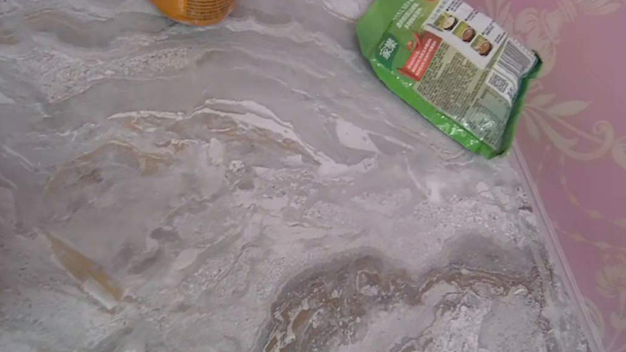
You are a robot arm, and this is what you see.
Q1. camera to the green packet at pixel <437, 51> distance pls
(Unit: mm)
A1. 328 mm

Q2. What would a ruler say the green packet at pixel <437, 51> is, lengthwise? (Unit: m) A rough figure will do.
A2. 0.14 m

